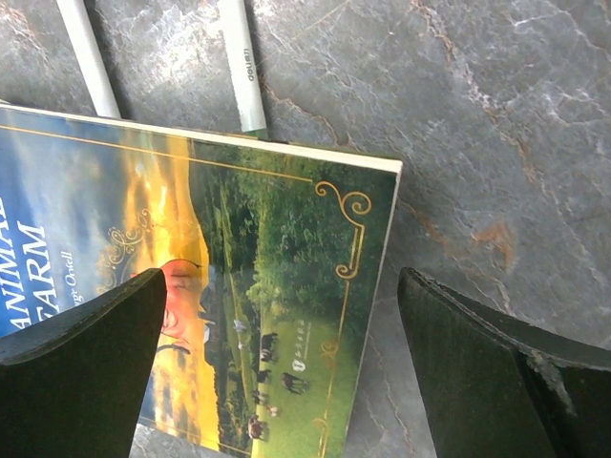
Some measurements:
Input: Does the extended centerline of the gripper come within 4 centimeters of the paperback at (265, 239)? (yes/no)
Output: Yes.
